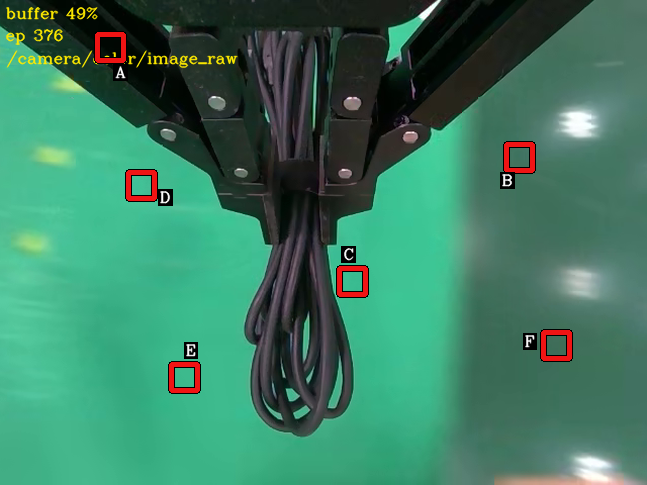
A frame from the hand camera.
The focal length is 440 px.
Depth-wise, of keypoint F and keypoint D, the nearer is keypoint D.
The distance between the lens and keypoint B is 45.4 centimetres.
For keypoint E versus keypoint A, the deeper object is keypoint E.
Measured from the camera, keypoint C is 35.2 centimetres away.
